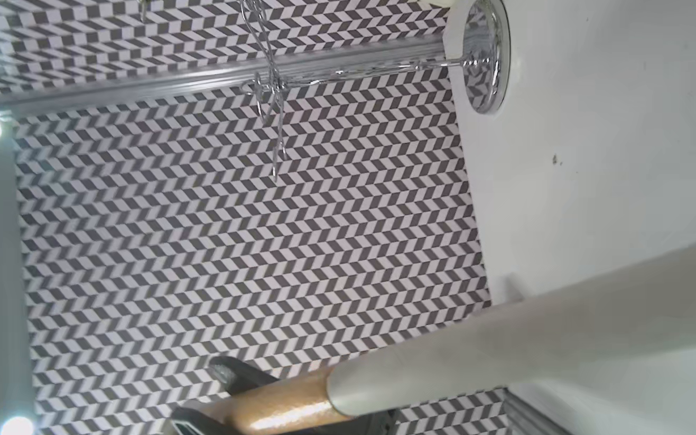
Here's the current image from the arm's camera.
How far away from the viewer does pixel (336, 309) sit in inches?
27.6 inches
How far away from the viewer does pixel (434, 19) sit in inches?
29.6 inches
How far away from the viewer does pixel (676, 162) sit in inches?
9.1 inches
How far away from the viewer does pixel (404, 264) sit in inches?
27.9 inches
